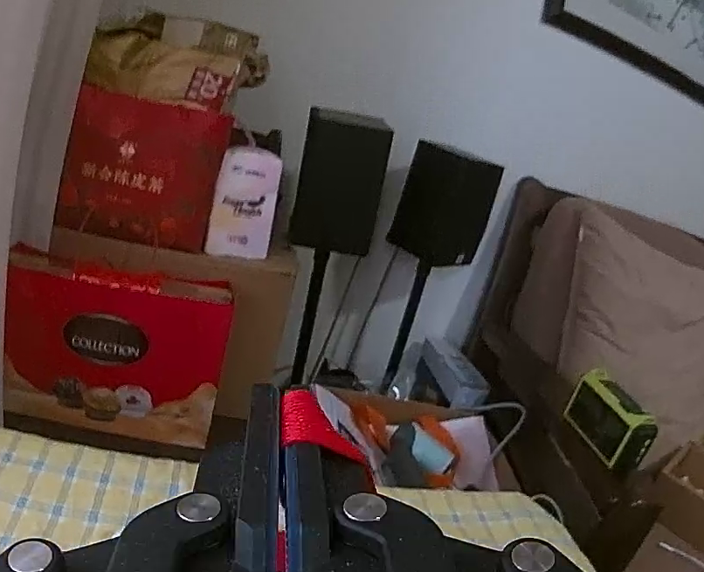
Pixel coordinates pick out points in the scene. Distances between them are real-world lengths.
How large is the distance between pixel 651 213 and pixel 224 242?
117.9 centimetres

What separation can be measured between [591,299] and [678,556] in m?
0.55

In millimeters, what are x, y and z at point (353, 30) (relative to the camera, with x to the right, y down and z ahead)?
(15, -541, 1056)

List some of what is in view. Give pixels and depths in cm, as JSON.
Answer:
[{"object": "red ribbon handle", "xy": [305, 412], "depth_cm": 10.9}, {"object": "yellow checked tablecloth", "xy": [21, 486], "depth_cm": 34.6}, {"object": "beige sofa", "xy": [659, 312], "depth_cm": 104.7}]

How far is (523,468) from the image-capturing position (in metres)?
0.86

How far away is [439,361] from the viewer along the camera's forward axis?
1191 mm

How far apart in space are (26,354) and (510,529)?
0.63 metres

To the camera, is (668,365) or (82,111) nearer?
(82,111)

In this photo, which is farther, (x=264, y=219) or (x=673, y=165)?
(x=673, y=165)

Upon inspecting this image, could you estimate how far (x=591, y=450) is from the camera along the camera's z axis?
716mm

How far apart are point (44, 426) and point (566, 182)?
1.24m

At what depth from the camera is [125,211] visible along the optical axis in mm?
703

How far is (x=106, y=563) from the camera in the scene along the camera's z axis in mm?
68

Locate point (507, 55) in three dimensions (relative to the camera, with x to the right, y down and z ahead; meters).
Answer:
(0.376, -0.528, 1.143)

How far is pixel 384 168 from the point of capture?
2.865 ft

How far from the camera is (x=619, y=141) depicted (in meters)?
1.26

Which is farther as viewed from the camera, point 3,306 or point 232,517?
point 3,306

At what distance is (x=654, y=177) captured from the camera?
1.31 meters
